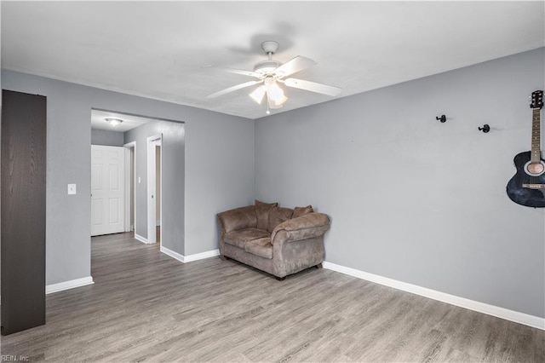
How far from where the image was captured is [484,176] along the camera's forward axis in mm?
2797

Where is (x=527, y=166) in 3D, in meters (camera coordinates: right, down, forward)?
(2.27, -0.13, 2.54)

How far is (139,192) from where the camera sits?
6117 millimetres

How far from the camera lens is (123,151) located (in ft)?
22.3

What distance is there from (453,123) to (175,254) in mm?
4301

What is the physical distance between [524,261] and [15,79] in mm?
5385

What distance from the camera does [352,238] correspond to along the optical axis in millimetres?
3910

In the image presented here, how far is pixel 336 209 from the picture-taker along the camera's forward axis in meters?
4.09

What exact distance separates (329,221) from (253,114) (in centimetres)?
232

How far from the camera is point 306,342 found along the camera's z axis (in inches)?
92.2

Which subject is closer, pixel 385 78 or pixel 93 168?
pixel 385 78

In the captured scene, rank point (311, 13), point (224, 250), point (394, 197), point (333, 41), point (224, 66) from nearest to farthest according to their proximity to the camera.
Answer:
1. point (311, 13)
2. point (333, 41)
3. point (224, 66)
4. point (394, 197)
5. point (224, 250)

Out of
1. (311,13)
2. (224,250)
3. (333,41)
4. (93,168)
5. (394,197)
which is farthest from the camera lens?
(93,168)

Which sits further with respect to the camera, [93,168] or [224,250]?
[93,168]

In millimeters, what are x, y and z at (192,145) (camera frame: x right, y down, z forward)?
(-1285, -578, 4570)

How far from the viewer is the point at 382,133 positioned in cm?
360

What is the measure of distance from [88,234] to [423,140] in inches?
165

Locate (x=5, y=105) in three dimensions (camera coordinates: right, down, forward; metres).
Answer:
(-2.20, -0.63, 2.36)

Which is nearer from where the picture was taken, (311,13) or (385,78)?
(311,13)

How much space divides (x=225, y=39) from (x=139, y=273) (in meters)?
3.29

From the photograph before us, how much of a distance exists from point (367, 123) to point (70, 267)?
4095mm

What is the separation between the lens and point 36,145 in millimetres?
2498

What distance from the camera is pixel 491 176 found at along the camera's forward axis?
276 centimetres
